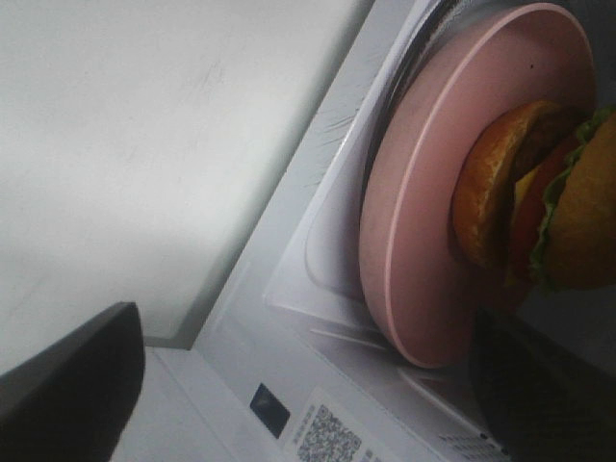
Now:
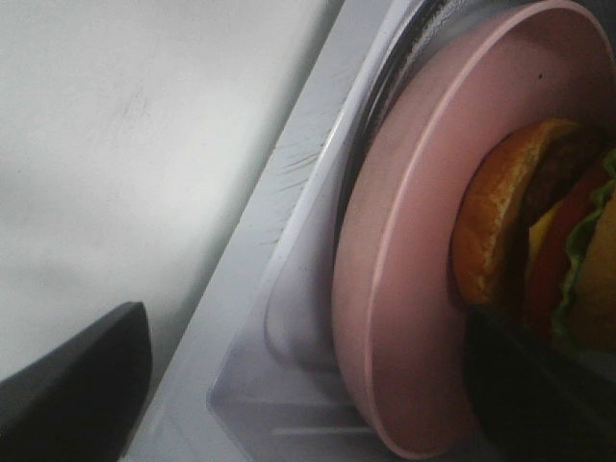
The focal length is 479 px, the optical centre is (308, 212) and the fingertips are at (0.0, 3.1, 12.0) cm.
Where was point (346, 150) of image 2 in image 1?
[374, 116]
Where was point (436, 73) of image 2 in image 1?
[448, 56]
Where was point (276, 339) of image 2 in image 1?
[313, 264]
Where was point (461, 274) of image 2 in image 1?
[459, 225]
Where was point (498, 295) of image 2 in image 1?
[488, 241]
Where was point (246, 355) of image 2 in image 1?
[290, 273]
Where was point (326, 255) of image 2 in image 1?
[353, 202]
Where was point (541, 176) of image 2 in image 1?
[527, 145]
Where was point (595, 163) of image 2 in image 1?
[569, 134]
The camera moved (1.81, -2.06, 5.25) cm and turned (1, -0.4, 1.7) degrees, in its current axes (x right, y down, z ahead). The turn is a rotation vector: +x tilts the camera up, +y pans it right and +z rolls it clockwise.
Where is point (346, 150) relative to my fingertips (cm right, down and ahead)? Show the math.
Same point in image 1: (374, 116)
Lens distortion: small
With the camera's turn undone = (374, 116) rotated by (-1, 0.4, -1.7) degrees = (374, 123)
Shift in x = 374 − 346 = 28 px
Pixels from centre = 374 − 308 = 66 px
Depth = (focal length × move right − pixels from centre × move ahead) ÷ shift = (479 × 1.81 − 66 × 5.25) ÷ 28 = (866.99 − 346.5) ÷ 28 = 520.49 ÷ 28 = 18.6 cm
Right of the camera = (x − centre x) × depth ÷ focal length = (346 − 308) × 18.6 ÷ 479 = 1.5 cm
Down from the camera = (y − centre y) × depth ÷ focal length = (150 − 212) × 18.6 ÷ 479 = -2.4 cm
Offset = (right, down, depth) − fingertips = (1.5, -2.4, 18.6) − (0.0, 3.1, 12.0) = (1.5, -5.5, 6.6) cm
If I closed now, would that point be between the fingertips? no
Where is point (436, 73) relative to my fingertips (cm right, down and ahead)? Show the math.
Same point in image 1: (448, 56)
Lens distortion: small, but the parallax is too slight for a reliable depth
Depth by eye ≈ 16.0 cm
Right of the camera = (x − centre x) × depth ÷ focal length = (436 − 308) × 16.0 ÷ 479 = 4.3 cm
Down from the camera = (y − centre y) × depth ÷ focal length = (73 − 212) × 16.0 ÷ 479 = -4.6 cm
Offset = (right, down, depth) − fingertips = (4.3, -4.6, 16.0) − (0.0, 3.1, 12.0) = (4.3, -7.7, 4.0) cm
If I closed now, would that point be between the fingertips? no
